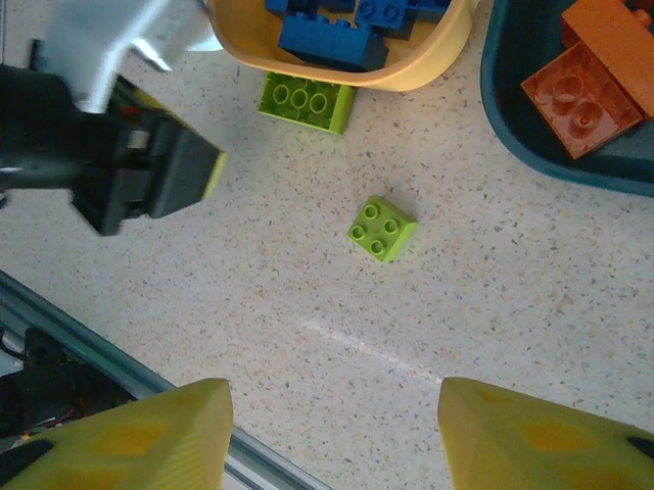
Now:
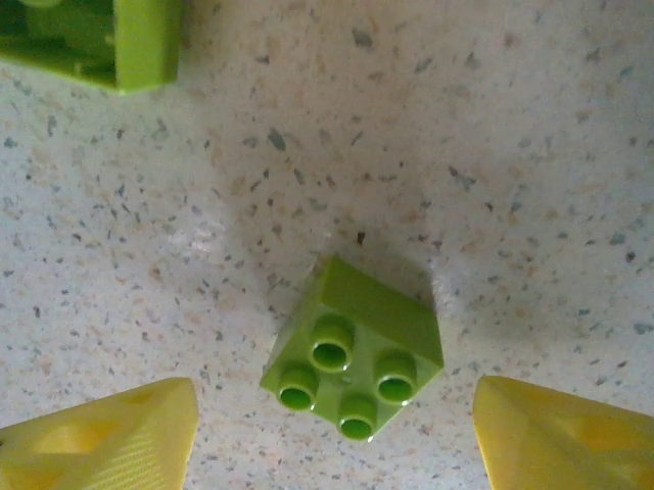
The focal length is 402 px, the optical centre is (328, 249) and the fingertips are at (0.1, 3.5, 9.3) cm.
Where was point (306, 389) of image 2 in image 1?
[360, 227]
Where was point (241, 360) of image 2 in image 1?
[341, 247]
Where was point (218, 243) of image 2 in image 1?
[343, 191]
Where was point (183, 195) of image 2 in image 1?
[335, 173]
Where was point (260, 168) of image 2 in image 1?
[361, 164]
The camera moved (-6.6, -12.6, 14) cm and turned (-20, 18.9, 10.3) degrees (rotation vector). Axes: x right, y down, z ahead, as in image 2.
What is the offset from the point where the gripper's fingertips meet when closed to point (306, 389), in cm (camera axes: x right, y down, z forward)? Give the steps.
Same point in image 1: (360, 227)
Lens distortion: small
With the camera's turn undone = (360, 227) rotated by (20, -18.9, -10.3) degrees = (202, 80)
Shift in y = 80 - 389 = -309 px
Pixels from centre = 80 - 249 = -169 px
Depth = (focal length * move down - pixels from centre * move ahead) / shift = (402 * (-12.6) - (-169) * 14) / (-309) = (-5065.2 - (-2366)) / (-309) = -2699.2 / (-309) = 8.7 cm
Right of the camera = (x - centre x) * depth / focal length = (306 - 328) * 8.7 / 402 = -0.5 cm
Down from the camera = (y - centre y) * depth / focal length = (389 - 249) * 8.7 / 402 = 3.0 cm
From the fingertips = (right, down, depth) - fingertips = (-0.5, 3.0, 8.7) - (0.1, 3.5, 9.3) = (-0.6, -0.5, -0.6) cm
Is that point where the fingertips would close? yes
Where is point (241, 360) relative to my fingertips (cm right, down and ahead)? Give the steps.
Same point in image 1: (341, 247)
Lens distortion: small
With the camera's turn undone = (341, 247) rotated by (20, -18.9, -10.3) degrees = (186, 107)
Shift in y = 107 - 360 = -253 px
Pixels from centre = 107 - 249 = -142 px
Depth = (focal length * move down - pixels from centre * move ahead) / shift = (402 * (-12.6) - (-142) * 14) / (-253) = (-5065.2 - (-1988)) / (-253) = -3077.2 / (-253) = 12.2 cm
Right of the camera = (x - centre x) * depth / focal length = (241 - 328) * 12.2 / 402 = -2.6 cm
Down from the camera = (y - centre y) * depth / focal length = (360 - 249) * 12.2 / 402 = 3.4 cm
From the fingertips = (right, down, depth) - fingertips = (-2.6, 3.4, 12.2) - (0.1, 3.5, 9.3) = (-2.7, -0.1, 2.9) cm
Is that point where the fingertips would close? no
